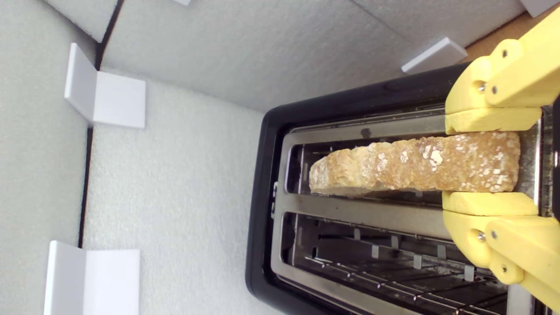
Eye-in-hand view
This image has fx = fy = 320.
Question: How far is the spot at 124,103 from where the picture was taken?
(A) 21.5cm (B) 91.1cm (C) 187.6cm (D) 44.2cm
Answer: (D)

